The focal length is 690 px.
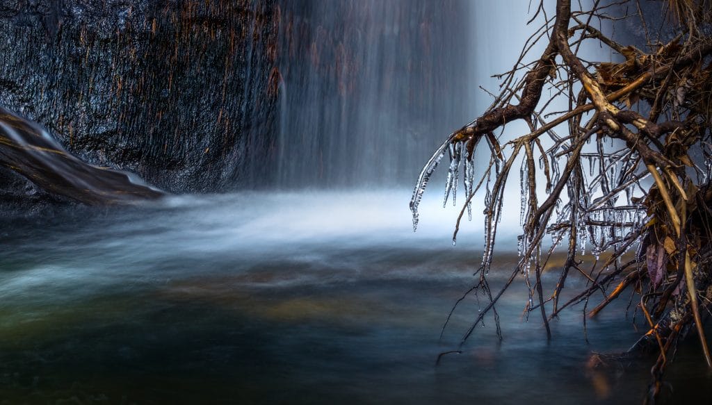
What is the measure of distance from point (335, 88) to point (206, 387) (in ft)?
27.1

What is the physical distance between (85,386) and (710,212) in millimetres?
2597

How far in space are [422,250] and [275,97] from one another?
511 centimetres

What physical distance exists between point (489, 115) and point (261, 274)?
2890 mm

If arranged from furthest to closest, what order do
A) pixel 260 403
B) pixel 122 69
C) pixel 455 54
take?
1. pixel 455 54
2. pixel 122 69
3. pixel 260 403

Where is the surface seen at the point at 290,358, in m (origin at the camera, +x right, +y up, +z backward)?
(-0.31, -0.73, -3.23)

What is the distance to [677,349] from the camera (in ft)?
9.42

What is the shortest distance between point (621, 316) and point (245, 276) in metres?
2.61

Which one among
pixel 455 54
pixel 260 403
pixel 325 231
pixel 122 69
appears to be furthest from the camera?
pixel 455 54

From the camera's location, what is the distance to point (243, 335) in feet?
11.7

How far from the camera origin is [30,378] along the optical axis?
2.95m

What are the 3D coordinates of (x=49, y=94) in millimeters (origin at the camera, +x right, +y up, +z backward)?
(-4331, 1534, -9773)

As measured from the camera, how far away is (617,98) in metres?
2.68

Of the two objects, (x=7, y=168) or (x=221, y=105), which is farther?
(x=221, y=105)

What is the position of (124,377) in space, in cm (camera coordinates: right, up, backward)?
(-99, -75, -296)

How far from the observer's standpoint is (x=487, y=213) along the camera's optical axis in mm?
2596

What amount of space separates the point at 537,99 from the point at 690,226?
84 centimetres

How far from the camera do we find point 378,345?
3391 millimetres

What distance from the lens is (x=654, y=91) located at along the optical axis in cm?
294

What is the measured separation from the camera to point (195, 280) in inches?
195

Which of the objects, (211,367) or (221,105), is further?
(221,105)

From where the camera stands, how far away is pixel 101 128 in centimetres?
981

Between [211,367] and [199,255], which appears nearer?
[211,367]
